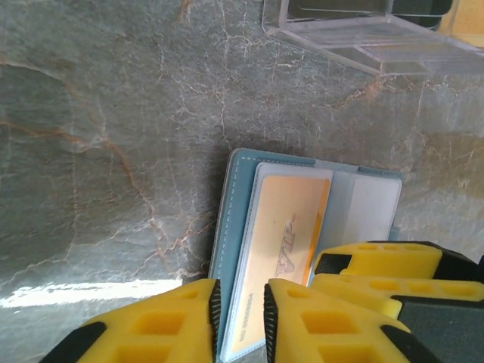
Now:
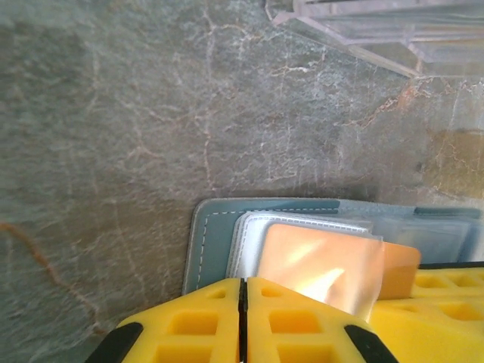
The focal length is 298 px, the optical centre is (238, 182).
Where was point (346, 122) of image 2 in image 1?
[322, 105]
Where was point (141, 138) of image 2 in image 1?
[184, 102]
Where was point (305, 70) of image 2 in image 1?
[289, 66]
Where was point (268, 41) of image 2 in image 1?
[263, 46]
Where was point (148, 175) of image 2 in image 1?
[187, 126]
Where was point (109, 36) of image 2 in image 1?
[170, 41]
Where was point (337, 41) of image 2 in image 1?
[312, 47]
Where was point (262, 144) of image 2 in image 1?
[259, 114]
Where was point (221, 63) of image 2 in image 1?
[233, 59]
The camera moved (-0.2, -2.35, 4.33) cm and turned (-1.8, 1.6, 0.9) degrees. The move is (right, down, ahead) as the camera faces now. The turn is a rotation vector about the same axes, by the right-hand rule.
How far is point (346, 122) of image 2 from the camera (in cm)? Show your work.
Match in image 1: (322, 105)
Lens distortion: small
With the camera's turn undone = (322, 105) rotated by (1.8, -1.6, -0.9) degrees = (312, 94)
Disparity in x = 312 - 346 = -34 px
Pixels from centre = 312 - 238 = 74 px
Depth = (focal length * move right - pixels from centre * move ahead) / disparity = (298 * (-0.2) - 74 * 4.33) / (-34) = (-59.6 - 320.42) / (-34) = -380.02 / (-34) = 11.2 cm
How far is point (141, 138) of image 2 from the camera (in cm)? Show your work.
Match in image 1: (184, 102)
Lens distortion: small
With the camera's turn undone = (184, 102) rotated by (1.8, -1.6, -0.9) degrees = (173, 92)
Disparity in y = 92 - 138 = -46 px
Pixels from centre = 92 - 182 = -90 px
Depth = (focal length * move down - pixels from centre * move ahead) / disparity = (298 * (-2.35) - (-90) * 4.33) / (-46) = (-700.3 - (-389.7)) / (-46) = -310.6 / (-46) = 6.8 cm
